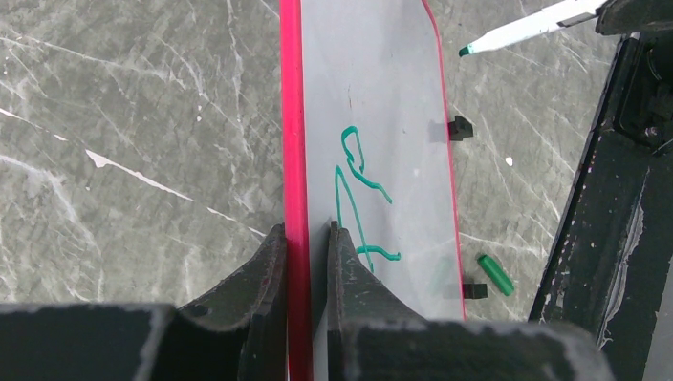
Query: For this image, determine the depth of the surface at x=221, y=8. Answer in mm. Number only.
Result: 392
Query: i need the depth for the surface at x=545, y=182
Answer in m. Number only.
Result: 0.42
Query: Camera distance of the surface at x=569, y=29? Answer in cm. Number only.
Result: 46
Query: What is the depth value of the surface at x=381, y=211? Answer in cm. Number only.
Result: 19
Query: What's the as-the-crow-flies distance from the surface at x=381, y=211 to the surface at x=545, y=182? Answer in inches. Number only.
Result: 12
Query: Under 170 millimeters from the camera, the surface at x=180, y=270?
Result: no
